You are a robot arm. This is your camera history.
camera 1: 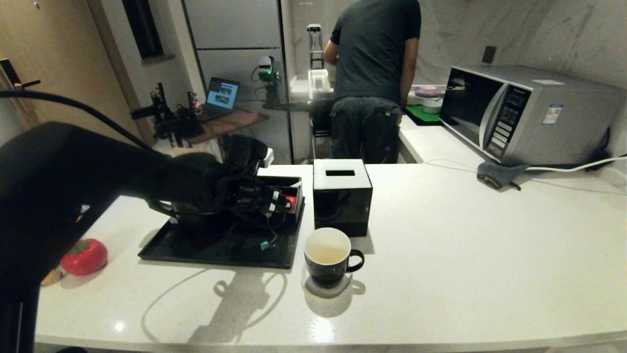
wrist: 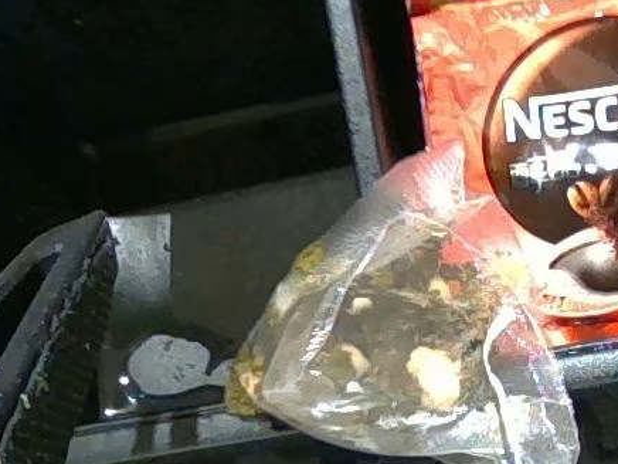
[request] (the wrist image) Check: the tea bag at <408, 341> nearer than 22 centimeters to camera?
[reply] Yes.
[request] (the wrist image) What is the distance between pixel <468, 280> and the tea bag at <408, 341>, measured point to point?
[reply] A straight line from pixel <468, 280> to the tea bag at <408, 341> would be 1.2 centimeters long.
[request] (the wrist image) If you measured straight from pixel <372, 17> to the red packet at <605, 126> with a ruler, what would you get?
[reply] distance from pixel <372, 17> to the red packet at <605, 126> is roughly 4.6 centimeters
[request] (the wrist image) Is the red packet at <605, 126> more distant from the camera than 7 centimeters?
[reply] Yes.
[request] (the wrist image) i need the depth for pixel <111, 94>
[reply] The distance between the lens and pixel <111, 94> is 19.9 centimeters.
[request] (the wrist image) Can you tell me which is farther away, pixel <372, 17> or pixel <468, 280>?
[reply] For pixel <372, 17> versus pixel <468, 280>, the deeper object is pixel <372, 17>.
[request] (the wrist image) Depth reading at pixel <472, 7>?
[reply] The photo places pixel <472, 7> at a depth of 16.4 centimeters.
